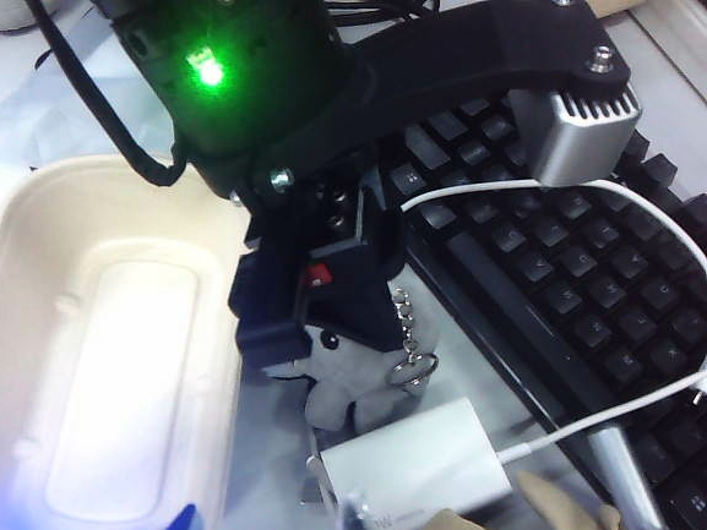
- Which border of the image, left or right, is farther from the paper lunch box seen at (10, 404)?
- Right.
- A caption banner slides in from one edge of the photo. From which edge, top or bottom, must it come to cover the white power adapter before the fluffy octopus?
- Bottom.
